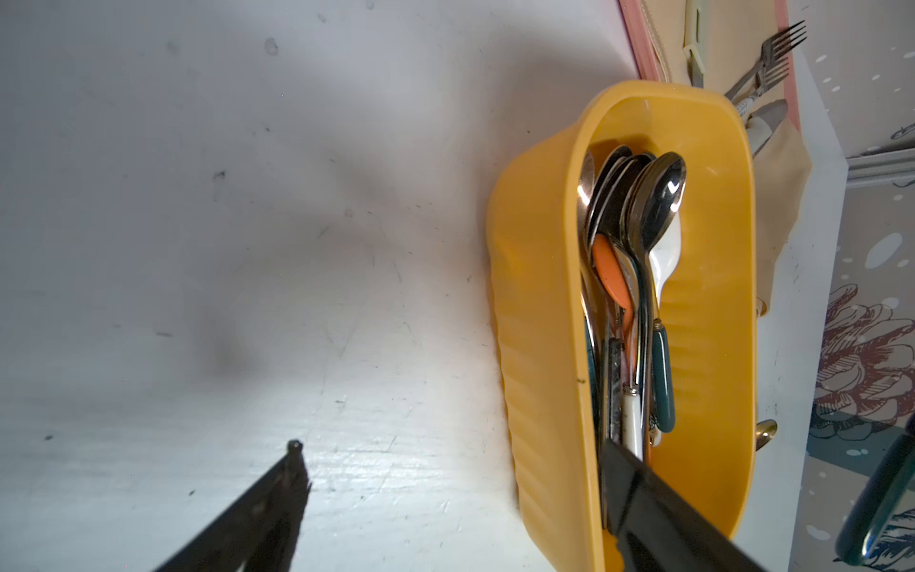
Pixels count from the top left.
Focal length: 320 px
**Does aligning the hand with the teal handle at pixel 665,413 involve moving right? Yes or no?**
yes

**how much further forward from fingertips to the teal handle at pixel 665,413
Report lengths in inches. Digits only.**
4.2

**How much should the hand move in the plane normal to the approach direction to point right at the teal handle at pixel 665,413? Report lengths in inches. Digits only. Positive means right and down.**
6.1, 3.9

